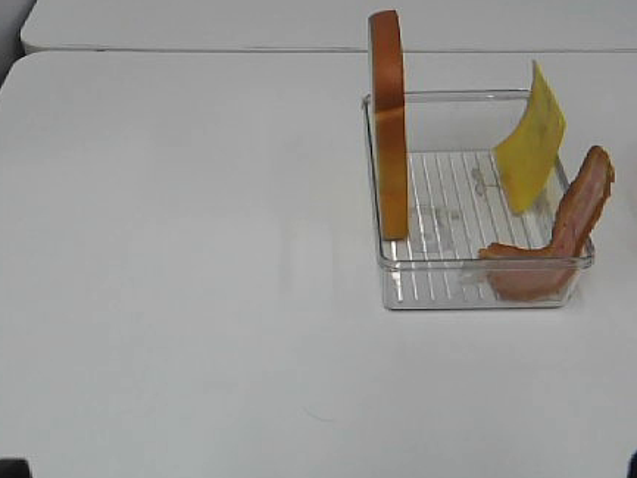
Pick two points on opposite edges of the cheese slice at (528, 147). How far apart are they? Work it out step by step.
Real size ≈ 8.5 cm
Endpoints: (506, 199), (553, 93)
Apparent size = sqrt((553 - 506)^2 + (199 - 93)^2) = 116 px
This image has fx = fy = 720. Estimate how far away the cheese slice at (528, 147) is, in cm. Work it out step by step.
Distance from the camera = focal length * real size / apparent size = 720 * 8.5 / 116 = 52.8 cm
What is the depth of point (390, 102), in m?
0.45
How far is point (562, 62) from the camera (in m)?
0.68
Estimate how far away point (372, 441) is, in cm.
41.0
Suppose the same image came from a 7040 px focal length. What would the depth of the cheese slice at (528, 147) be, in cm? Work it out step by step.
Distance from the camera = focal length * real size / apparent size = 7040 * 8.5 / 116 = 515.9 cm
